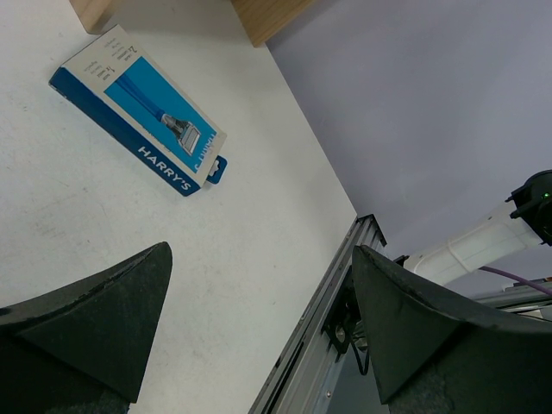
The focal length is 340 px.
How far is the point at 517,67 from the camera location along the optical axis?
0.642 metres

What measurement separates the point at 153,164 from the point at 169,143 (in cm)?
3.1

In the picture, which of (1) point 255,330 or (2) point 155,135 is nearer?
(2) point 155,135

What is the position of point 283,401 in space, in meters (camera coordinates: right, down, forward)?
(0.012, 0.256, 0.452)

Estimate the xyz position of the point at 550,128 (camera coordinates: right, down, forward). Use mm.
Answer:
(541, -162, 656)

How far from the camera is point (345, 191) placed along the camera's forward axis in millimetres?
913

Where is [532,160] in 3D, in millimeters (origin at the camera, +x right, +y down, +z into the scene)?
(533, -103, 692)

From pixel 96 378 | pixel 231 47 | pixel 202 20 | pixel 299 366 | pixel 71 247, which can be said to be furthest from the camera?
pixel 231 47

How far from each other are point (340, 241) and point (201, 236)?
1.240 feet

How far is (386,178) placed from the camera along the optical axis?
848mm

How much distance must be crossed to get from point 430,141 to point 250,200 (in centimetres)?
47.6

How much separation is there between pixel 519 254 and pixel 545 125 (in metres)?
0.298

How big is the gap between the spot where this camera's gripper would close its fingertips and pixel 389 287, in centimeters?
6.3

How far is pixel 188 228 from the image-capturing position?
42.4 centimetres

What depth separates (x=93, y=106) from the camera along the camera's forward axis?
1.167 feet

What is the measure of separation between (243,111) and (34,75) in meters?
0.329

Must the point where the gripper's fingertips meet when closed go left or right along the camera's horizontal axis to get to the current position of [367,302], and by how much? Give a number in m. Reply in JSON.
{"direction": "right", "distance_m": 0.040}

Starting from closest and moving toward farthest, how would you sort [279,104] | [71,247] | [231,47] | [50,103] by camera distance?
1. [71,247]
2. [50,103]
3. [231,47]
4. [279,104]

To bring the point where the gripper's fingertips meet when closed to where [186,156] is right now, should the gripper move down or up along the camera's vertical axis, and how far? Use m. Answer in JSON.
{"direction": "up", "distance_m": 0.083}

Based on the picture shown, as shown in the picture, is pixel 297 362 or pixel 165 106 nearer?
pixel 165 106

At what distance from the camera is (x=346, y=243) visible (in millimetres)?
752

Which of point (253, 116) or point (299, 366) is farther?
point (253, 116)

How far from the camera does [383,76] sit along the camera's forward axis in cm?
75.6

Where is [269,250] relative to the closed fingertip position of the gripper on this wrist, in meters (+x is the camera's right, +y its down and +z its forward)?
(-0.002, 0.045, 0.385)

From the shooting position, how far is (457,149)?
74.8 centimetres

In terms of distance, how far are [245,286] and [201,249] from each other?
0.086 metres

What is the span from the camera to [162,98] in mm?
418
